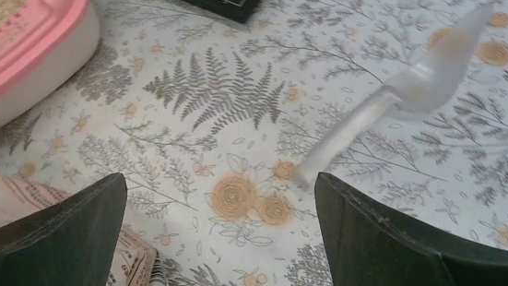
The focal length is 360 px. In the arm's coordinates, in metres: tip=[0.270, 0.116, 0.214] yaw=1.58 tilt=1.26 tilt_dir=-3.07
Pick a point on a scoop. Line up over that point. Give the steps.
Scoop: at (417, 91)
Spot straight below the gripper: (264, 235)
Offset right in the picture ≈ 0.154 m
Offset up in the picture ≈ 0.132 m
Picture right, in the arm's axes = (cos(yaw), sin(yaw)) = (cos(1.58), sin(1.58)) = (-0.009, 1.000)
Picture up, in the arm's axes = (-sin(yaw), cos(yaw)) = (-1.000, -0.009)
Move = offset right × picture right + offset up × picture up = 0.154 × (-0.009, 1.000) + 0.132 × (-1.000, -0.009) = (-0.133, 0.153) m
Target = tip + move = (0.270, 0.116) + (-0.133, 0.153) = (0.137, 0.269) m
Distance to move = √((-0.133)² + 0.153²) = 0.203 m
Already lined up (within 0.02 m)? 0.203 ≥ 0.02, so no
